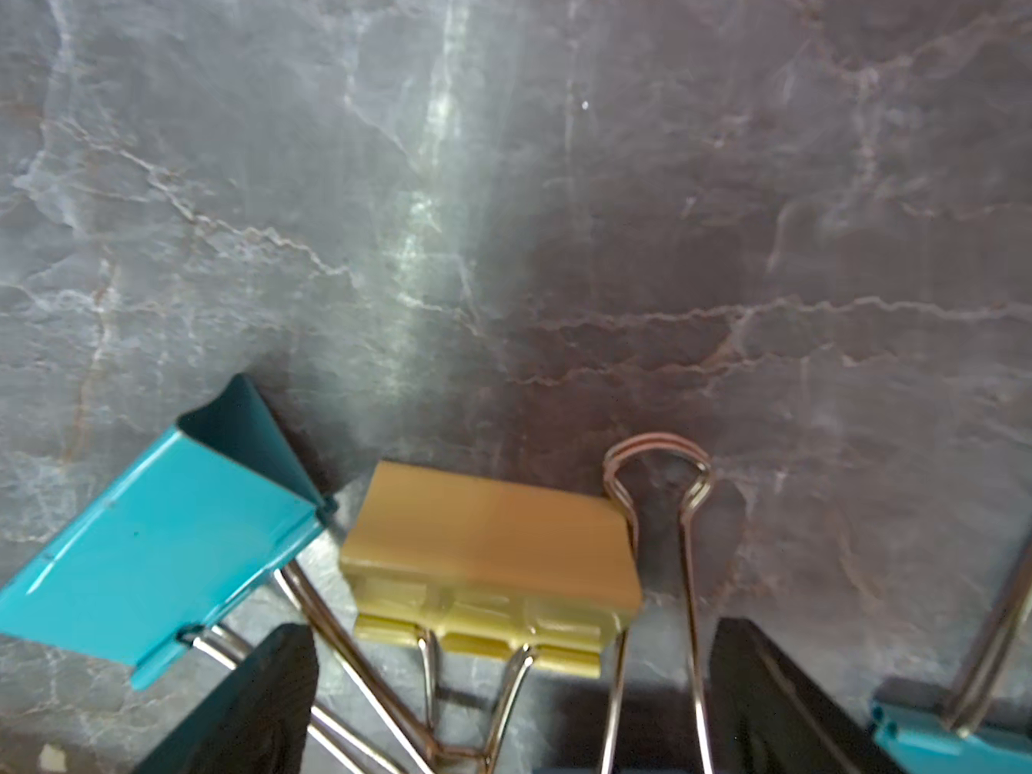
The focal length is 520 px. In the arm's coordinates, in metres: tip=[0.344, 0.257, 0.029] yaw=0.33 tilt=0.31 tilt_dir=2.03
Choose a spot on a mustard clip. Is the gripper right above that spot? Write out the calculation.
Mustard clip: pixel (487, 537)
Going straight down, the gripper lands at: (510, 643)
Offset right in the picture ≈ -0.004 m
Offset up in the picture ≈ 0.020 m
Picture right, in the arm's axes = (cos(yaw), sin(yaw)) = (cos(0.33), sin(0.33)) = (0.946, 0.324)
Picture up, in the arm's axes = (-sin(yaw), cos(yaw)) = (-0.324, 0.946)
Move = offset right × picture right + offset up × picture up = -0.004 × (0.946, 0.324) + 0.020 × (-0.324, 0.946) = (-0.010, 0.018) m
New position = tip + move = (0.344, 0.257) + (-0.010, 0.018) = (0.334, 0.275) m
Length of the move = √((-0.010)² + 0.018²) = 0.021 m
Lined up (within 0.02 m)? 0.021 ≥ 0.02, so no
